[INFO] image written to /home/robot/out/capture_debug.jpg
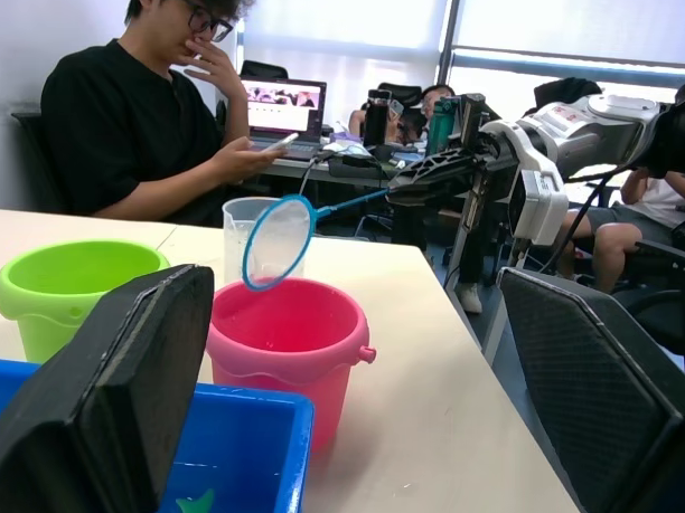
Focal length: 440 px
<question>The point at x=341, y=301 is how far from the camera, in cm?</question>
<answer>about 35.3 centimetres</answer>
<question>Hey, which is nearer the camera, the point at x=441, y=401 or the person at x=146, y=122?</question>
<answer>the point at x=441, y=401</answer>
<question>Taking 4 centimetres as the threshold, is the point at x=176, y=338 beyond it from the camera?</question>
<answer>yes</answer>
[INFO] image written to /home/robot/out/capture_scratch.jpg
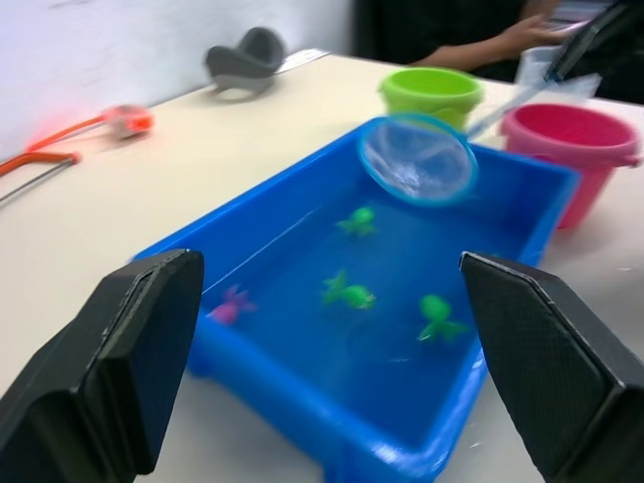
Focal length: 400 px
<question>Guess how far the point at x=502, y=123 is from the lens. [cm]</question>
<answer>about 37.1 centimetres</answer>
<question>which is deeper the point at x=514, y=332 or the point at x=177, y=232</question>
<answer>the point at x=177, y=232</answer>
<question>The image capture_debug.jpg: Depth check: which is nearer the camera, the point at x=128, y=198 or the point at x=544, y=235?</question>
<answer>the point at x=544, y=235</answer>
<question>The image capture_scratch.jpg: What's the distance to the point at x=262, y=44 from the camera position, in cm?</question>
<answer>about 79.5 centimetres</answer>
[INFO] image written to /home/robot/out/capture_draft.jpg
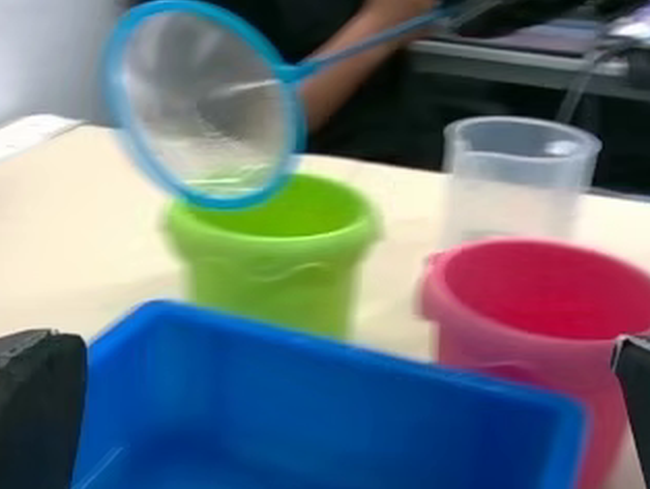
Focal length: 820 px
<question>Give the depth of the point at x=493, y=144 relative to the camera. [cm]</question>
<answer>about 60.1 centimetres</answer>
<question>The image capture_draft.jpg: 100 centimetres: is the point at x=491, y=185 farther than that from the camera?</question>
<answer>no</answer>
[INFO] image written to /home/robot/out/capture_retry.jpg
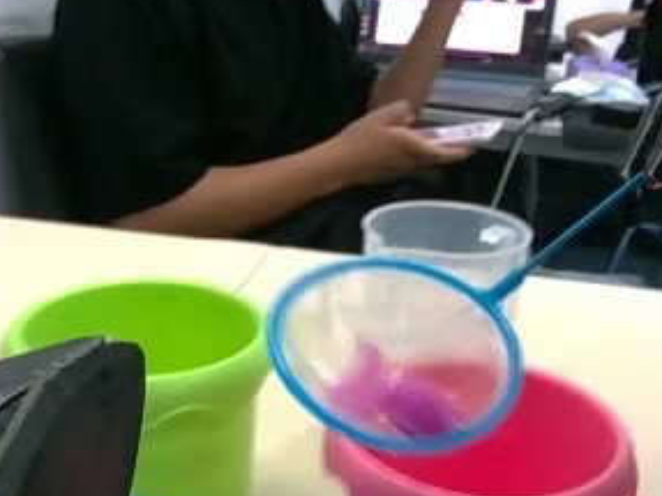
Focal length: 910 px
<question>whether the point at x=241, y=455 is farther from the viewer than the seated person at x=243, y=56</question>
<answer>no</answer>
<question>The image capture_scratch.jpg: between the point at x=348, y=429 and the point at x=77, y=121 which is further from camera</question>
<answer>the point at x=77, y=121</answer>
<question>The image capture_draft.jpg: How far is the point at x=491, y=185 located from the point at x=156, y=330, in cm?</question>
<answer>about 27.7 centimetres</answer>
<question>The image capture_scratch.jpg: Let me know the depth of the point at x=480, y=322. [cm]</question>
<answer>about 9.4 centimetres</answer>
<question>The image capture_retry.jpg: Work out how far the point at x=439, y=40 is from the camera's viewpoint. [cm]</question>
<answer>about 115.3 centimetres</answer>
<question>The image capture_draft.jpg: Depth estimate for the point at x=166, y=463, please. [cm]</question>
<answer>about 36.8 centimetres</answer>
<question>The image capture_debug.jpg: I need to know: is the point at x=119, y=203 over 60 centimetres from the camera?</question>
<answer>yes</answer>
